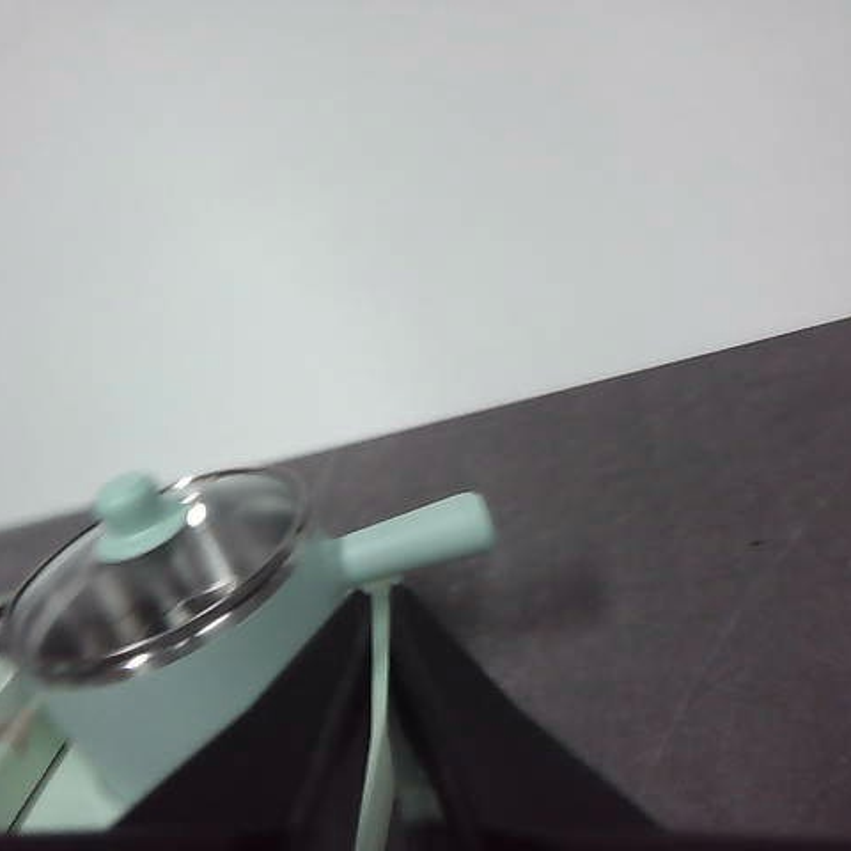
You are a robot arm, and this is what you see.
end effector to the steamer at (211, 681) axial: 17.2cm
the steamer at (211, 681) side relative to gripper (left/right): Left
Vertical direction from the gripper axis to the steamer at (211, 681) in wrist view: Down
